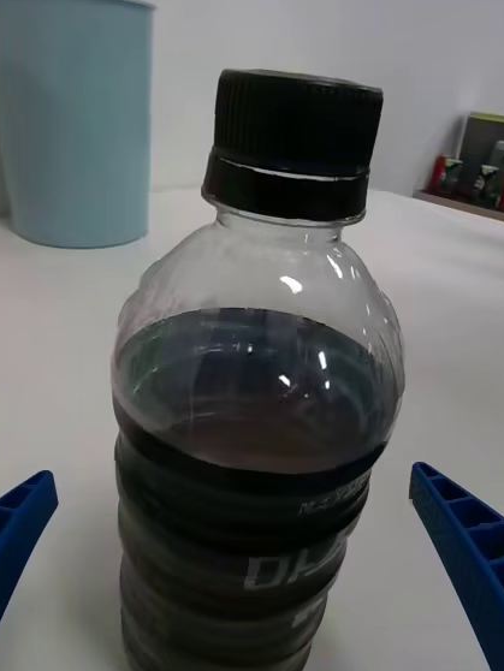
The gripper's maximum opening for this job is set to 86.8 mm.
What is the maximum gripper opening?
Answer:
86.8 mm
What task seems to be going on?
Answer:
The gripper seems to be approaching a bottle to grasp it.
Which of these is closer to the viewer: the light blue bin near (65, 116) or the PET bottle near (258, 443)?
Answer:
the PET bottle
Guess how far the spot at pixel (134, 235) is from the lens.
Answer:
about 518 mm
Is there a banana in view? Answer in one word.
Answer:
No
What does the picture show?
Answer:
A clear plastic bottle of dark liquid with a black cap stands on a white surface between two blue gripper fingers, with a light blue container behind it.
